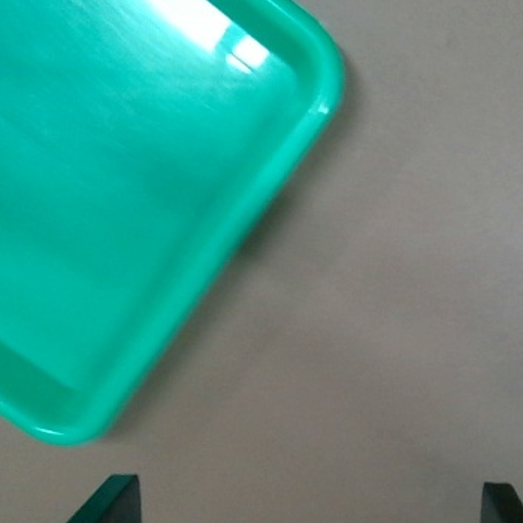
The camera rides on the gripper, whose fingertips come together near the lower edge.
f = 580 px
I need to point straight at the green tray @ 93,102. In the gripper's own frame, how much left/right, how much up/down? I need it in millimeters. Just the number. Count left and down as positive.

115, -146

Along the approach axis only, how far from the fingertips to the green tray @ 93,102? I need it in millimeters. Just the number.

130

